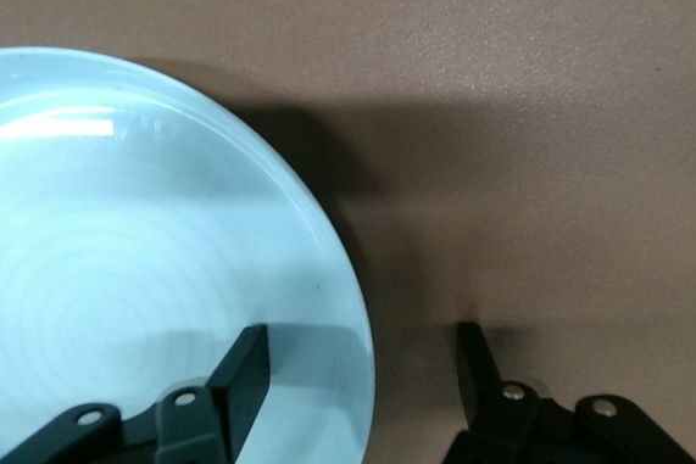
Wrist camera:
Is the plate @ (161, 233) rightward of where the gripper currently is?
No.
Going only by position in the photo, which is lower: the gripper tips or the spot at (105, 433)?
The spot at (105, 433).
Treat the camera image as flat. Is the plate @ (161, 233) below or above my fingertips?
Above.
